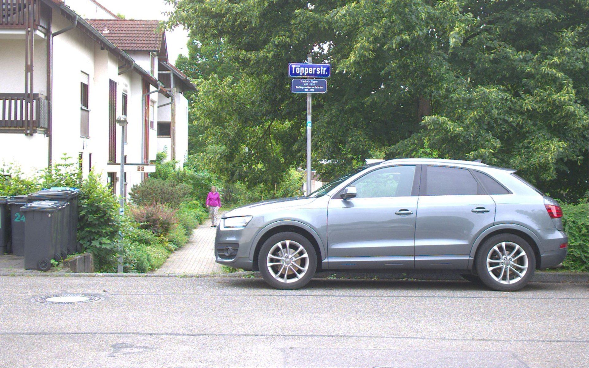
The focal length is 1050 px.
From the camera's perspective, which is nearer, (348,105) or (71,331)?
(71,331)

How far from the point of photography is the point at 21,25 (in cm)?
2847

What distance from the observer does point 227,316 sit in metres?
10.1

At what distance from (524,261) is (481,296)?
30.8 inches

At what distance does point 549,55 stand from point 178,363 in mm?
11162

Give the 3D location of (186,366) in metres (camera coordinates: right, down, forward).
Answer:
(-0.78, 1.37, 7.79)

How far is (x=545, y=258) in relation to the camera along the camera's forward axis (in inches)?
493

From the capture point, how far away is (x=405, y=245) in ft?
40.6

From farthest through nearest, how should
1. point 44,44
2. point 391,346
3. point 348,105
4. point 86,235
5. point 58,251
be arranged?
point 44,44 > point 348,105 > point 86,235 > point 58,251 > point 391,346

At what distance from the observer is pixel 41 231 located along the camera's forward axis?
14757 mm

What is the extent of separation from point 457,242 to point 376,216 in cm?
101

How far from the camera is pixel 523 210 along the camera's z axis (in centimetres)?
1244

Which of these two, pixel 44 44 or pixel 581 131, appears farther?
pixel 44 44

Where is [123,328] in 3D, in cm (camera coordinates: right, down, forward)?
(-152, 132, 944)

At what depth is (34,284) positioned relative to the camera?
13.1 metres

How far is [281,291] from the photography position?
12.3 m

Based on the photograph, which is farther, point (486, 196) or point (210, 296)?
point (486, 196)

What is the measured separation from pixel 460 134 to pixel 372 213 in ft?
10.3

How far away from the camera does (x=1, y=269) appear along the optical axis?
49.2 ft

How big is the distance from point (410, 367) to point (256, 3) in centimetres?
1026

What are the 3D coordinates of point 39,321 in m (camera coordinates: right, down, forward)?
(-2.40, 1.33, 9.94)

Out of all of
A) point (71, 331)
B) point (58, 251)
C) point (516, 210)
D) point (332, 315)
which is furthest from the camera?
point (58, 251)

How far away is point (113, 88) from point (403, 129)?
2180cm
